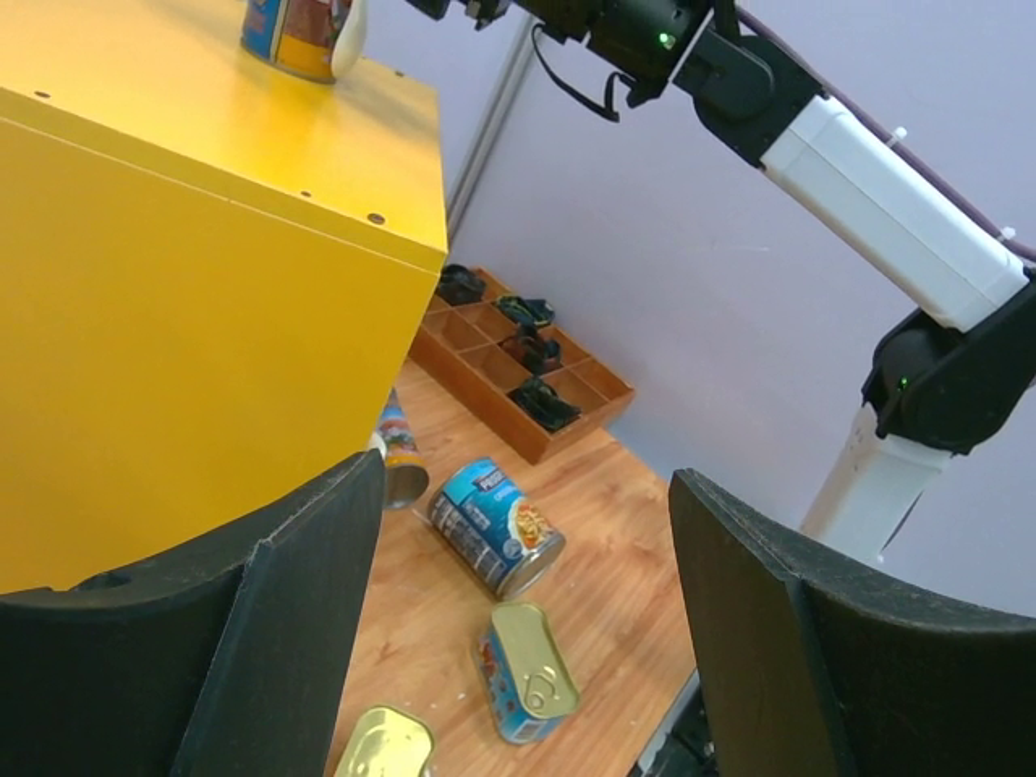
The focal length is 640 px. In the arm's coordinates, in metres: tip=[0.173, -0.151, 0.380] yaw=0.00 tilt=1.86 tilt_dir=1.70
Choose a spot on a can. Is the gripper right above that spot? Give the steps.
Can: pixel (534, 695)
Going straight down, the gripper lands: below the image
Error right in the image ~ 0.151 m
Error up in the image ~ 0.171 m
Image right, in the arm's axes = (cos(yaw), sin(yaw)) = (cos(0.00), sin(0.00)) = (1.000, 0.000)
Image up, in the arm's axes = (-sin(yaw), cos(yaw)) = (0.000, 1.000)
Move = error right * image right + error up * image up = 0.151 * (1.000, 0.000) + 0.171 * (0.000, 1.000) = (0.151, 0.171) m
Target = tip + move = (0.173, -0.151) + (0.151, 0.171) = (0.324, 0.020) m
Length of the move = sqrt(0.151**2 + 0.171**2) = 0.228 m
Lined up (within 0.02 m)? 0.228 >= 0.02, so no
